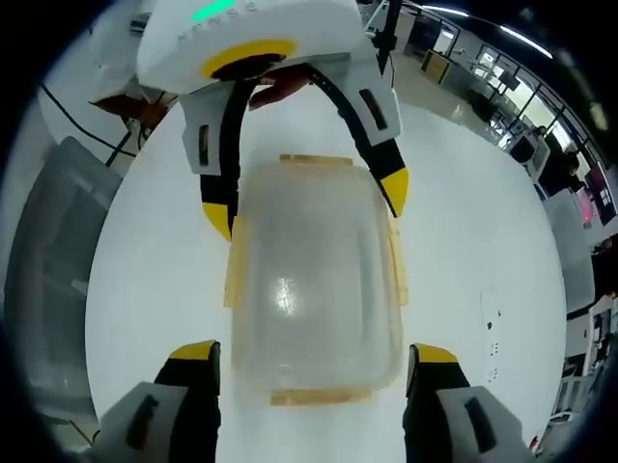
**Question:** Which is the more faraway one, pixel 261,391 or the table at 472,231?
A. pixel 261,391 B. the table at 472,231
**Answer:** B. the table at 472,231

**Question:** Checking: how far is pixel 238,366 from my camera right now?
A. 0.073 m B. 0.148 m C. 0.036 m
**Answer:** B. 0.148 m

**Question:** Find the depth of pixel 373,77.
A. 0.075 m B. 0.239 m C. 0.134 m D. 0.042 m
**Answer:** A. 0.075 m

